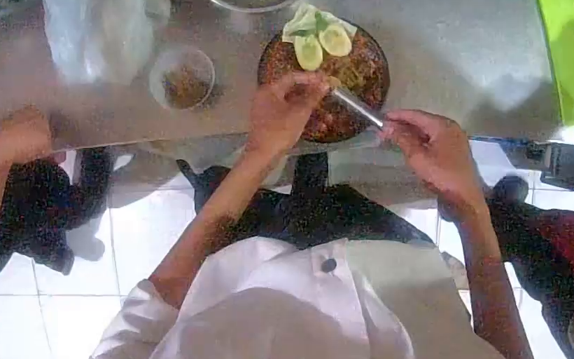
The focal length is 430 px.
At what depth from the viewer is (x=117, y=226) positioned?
1.50m

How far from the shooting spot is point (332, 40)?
1.930ft

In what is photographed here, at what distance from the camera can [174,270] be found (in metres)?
0.43

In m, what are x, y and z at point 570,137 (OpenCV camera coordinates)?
(0.488, -0.096, 0.635)

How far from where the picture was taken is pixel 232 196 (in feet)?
1.50

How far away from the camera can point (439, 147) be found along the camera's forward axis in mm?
442

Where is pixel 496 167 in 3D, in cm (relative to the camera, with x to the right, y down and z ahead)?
(74.6, -6.9, 142.9)

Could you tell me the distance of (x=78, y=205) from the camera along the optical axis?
1.44 metres

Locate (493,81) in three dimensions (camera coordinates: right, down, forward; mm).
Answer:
(322, -167, 621)

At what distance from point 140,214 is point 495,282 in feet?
4.33

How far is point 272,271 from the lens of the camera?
0.35 metres

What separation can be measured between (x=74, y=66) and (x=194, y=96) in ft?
0.62

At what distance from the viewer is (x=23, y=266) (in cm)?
151.7

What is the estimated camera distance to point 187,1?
0.58 m
